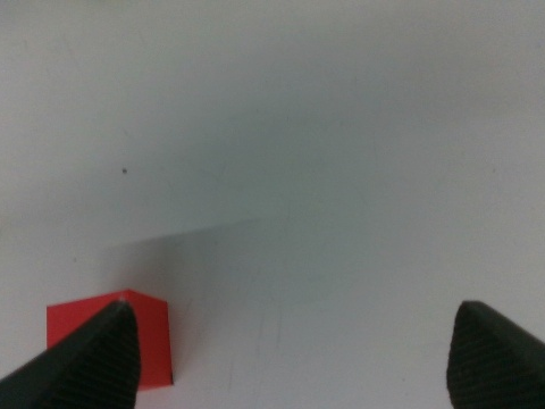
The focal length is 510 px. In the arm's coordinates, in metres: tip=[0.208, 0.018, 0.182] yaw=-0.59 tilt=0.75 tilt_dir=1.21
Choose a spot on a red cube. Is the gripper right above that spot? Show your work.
Red cube: pixel (153, 345)
Spot straight below the gripper: (346, 383)
Gap right in the picture ≈ -0.103 m
Gap up in the picture ≈ 0.020 m
Picture right, in the arm's axes = (cos(yaw), sin(yaw)) = (cos(-0.59), sin(-0.59)) = (0.831, -0.556)
Picture up, in the arm's axes = (-sin(yaw), cos(yaw)) = (0.556, 0.831)
Move = gap right × picture right + gap up × picture up = -0.103 × (0.831, -0.556) + 0.020 × (0.556, 0.831) = (-0.074, 0.074) m
New position = tip + move = (0.208, 0.018) + (-0.074, 0.074) = (0.134, 0.092) m
Length of the move = √((-0.074)² + 0.074²) = 0.105 m
Lined up (within 0.02 m)? 0.105 ≥ 0.02, so no
